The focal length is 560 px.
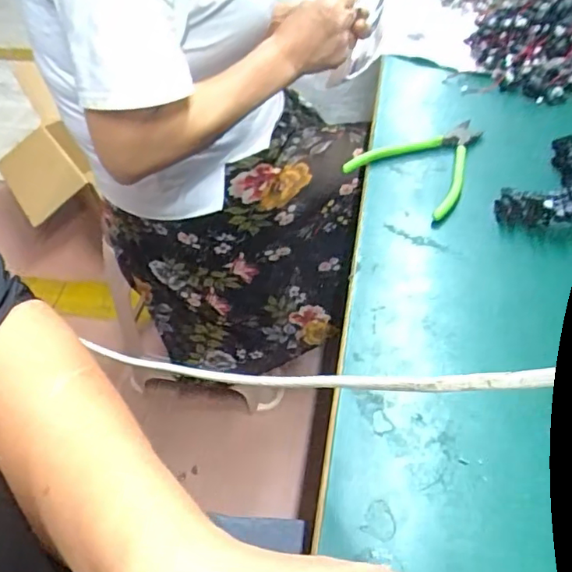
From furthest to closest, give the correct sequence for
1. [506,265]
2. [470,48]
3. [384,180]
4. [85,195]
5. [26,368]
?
[85,195] → [470,48] → [384,180] → [506,265] → [26,368]

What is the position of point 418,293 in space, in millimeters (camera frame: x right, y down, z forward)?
(103, 6, 433)

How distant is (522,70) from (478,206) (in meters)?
0.22

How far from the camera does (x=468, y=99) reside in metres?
0.61

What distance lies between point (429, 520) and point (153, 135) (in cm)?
46.0

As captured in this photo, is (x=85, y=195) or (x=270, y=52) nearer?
(x=270, y=52)

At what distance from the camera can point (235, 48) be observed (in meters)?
0.67

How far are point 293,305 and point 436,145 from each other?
1.536ft

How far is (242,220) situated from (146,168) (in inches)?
7.86

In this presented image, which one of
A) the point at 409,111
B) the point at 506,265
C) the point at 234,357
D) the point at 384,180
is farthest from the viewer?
the point at 234,357

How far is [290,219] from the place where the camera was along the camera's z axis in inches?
32.13

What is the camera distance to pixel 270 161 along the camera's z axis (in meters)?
0.77

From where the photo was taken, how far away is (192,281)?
92.9 centimetres

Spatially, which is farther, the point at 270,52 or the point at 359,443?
the point at 270,52

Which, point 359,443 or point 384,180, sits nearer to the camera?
point 359,443

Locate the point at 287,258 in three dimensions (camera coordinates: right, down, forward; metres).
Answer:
(0.002, -0.044, 0.884)

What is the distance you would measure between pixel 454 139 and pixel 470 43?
0.626 ft

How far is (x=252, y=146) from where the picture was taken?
0.77m

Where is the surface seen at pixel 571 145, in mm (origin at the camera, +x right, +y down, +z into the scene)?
(254, -125, 496)

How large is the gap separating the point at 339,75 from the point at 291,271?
0.31 m

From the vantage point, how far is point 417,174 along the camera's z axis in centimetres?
52.8

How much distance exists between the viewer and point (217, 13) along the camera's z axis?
0.63 m

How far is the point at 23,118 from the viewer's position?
1.88 m
